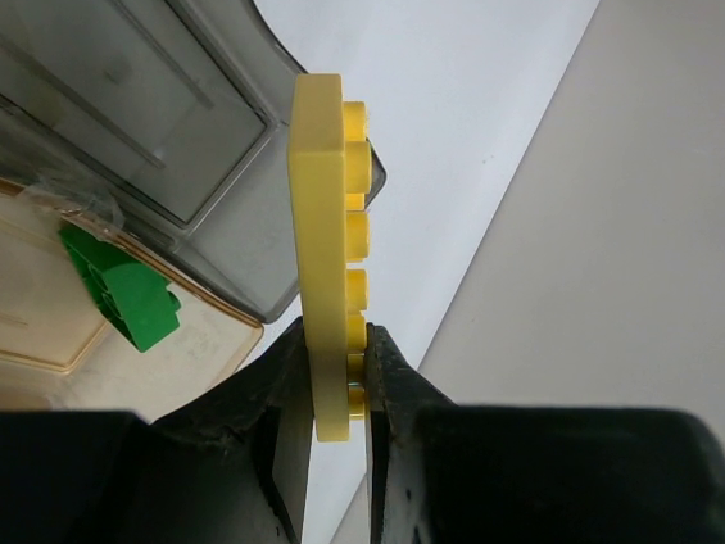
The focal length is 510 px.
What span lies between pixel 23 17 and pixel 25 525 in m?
0.166

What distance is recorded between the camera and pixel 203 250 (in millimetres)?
230

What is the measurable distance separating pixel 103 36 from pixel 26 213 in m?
0.066

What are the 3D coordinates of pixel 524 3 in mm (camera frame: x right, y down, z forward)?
(116, -193, 360)

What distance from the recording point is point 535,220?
1.685 feet

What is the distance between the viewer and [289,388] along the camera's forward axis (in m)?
0.092

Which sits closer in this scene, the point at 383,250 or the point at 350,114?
the point at 350,114

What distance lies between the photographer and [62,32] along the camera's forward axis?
0.505 feet

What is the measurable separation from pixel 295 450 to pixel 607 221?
452 millimetres

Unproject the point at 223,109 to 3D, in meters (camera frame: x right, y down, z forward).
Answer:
(-0.059, -0.069, 0.213)

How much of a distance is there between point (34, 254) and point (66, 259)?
1.2 cm

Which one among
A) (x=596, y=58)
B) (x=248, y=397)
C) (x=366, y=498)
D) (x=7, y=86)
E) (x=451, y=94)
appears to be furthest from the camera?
(x=366, y=498)

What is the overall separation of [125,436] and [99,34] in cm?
16.9

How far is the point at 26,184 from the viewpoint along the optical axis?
11.5 centimetres

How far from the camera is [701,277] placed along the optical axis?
432 mm

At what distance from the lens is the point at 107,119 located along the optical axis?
17.8cm

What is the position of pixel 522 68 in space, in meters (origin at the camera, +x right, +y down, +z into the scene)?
(0.132, -0.168, 0.415)

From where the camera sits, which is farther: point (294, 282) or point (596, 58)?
point (596, 58)

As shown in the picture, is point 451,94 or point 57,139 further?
point 451,94

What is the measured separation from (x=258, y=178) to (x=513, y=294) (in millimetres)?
374

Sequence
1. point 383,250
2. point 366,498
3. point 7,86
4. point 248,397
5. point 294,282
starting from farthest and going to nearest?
point 366,498 → point 383,250 → point 294,282 → point 7,86 → point 248,397

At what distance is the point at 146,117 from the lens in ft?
0.620

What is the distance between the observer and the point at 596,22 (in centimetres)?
46.1
